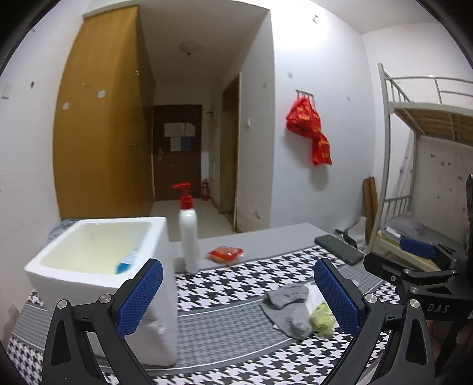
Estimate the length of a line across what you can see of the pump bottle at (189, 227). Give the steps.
Actual span: about 3.7 cm
Edges: (179, 229), (197, 226)
Apparent span = sqrt((197 - 179)^2 + (229 - 226)^2) = 18 px
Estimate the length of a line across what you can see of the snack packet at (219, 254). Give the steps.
Actual span: about 8.2 cm
Edges: (207, 253), (240, 256)
Apparent span = sqrt((240 - 207)^2 + (256 - 253)^2) = 33 px
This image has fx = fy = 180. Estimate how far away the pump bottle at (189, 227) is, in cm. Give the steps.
Depth = focal length * actual span / apparent span = 180 * 3.7 / 18 = 37.0 cm
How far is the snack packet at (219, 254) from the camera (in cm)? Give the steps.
Depth = focal length * actual span / apparent span = 180 * 8.2 / 33 = 44.7 cm
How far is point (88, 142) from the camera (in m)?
0.96
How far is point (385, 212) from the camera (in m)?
1.21
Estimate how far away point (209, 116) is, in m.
3.49
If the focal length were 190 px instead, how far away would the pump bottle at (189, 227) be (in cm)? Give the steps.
Depth = focal length * actual span / apparent span = 190 * 3.7 / 18 = 39.1 cm
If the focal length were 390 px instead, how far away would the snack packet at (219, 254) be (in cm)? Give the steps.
Depth = focal length * actual span / apparent span = 390 * 8.2 / 33 = 96.9 cm
